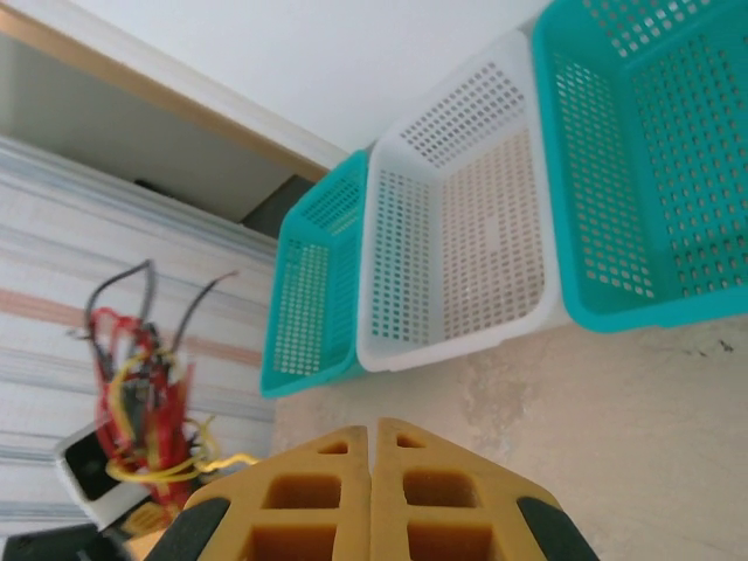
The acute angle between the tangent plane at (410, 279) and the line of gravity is 15°.
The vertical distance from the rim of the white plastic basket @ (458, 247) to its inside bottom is 10 cm.
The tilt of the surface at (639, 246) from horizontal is 75°.
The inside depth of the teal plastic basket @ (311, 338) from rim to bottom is 10 cm.
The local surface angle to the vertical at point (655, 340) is 90°.
